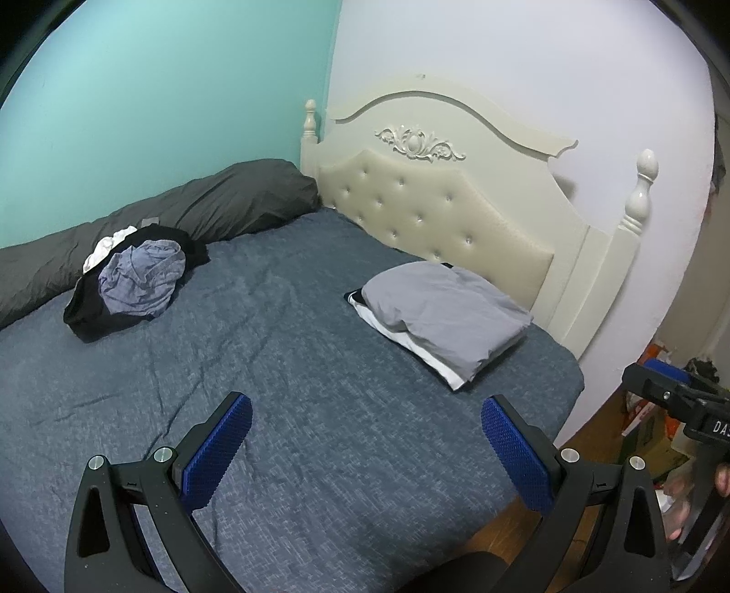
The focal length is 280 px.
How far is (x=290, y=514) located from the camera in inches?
13.03

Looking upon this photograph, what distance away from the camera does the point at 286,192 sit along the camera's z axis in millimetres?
1117

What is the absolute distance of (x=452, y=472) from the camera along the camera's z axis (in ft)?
1.334

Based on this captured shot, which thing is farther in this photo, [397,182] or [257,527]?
[397,182]

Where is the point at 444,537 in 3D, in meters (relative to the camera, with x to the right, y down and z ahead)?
(0.116, 0.348, 0.312)

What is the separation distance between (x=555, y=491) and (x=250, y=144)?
5.099 ft

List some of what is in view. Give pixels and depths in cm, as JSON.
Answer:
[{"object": "bed", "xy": [297, 365], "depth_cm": 60.0}, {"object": "long dark grey pillow", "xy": [183, 215], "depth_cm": 89.1}, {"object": "cream tufted headboard", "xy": [438, 205], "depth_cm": 86.5}]

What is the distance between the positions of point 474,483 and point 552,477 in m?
0.423

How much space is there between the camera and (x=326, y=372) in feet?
1.937

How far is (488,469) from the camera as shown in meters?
0.406

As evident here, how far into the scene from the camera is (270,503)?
341 millimetres

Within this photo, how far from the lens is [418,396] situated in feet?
1.779

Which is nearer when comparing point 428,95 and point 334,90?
point 428,95

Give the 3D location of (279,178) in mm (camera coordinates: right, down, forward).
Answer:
(-389, -576, 1106)

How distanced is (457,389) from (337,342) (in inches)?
11.67

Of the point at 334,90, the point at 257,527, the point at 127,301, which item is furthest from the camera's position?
the point at 334,90

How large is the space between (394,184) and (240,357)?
30.99 inches

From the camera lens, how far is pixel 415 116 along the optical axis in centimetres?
79.4
